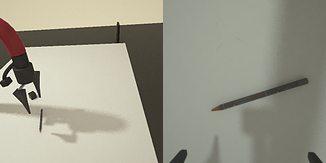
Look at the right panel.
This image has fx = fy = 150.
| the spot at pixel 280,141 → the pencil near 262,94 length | 8.7 cm. |
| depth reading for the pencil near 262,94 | 20.3 cm. |
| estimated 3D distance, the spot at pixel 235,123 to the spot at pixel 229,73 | 7.7 cm. |
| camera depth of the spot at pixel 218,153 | 24.5 cm. |
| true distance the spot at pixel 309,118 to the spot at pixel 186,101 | 17.8 cm. |
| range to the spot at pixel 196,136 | 23.7 cm. |
